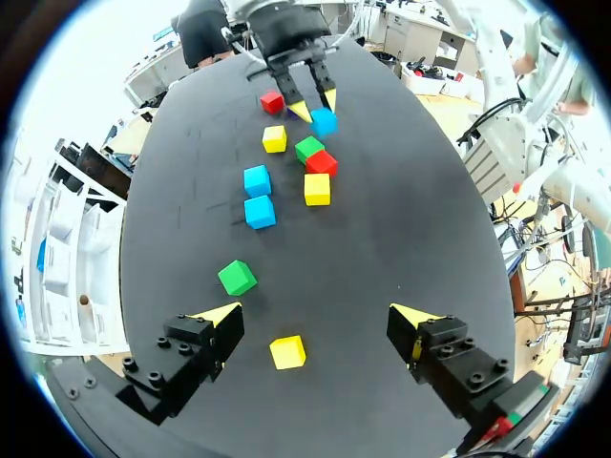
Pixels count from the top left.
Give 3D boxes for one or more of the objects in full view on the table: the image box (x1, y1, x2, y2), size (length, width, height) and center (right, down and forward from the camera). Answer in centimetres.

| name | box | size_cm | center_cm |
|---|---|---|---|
| yellow cube | [269, 336, 306, 370] | [3.3, 3.3, 3.1] | [-1.9, 13.6, 19.5] |
| green cube | [218, 260, 258, 296] | [3.5, 3.4, 2.9] | [-7.9, 6.0, 22.8] |
| yellow cube | [304, 174, 330, 206] | [3.1, 2.7, 3.0] | [1.5, -4.7, 25.2] |
| red cube | [306, 150, 338, 177] | [3.5, 3.2, 3.0] | [2.1, -8.0, 26.2] |
| green cube | [295, 136, 325, 165] | [3.6, 2.9, 3.0] | [0.5, -10.7, 27.3] |
| yellow cube | [263, 125, 287, 153] | [3.3, 3.3, 3.1] | [-4.6, -13.6, 28.8] |

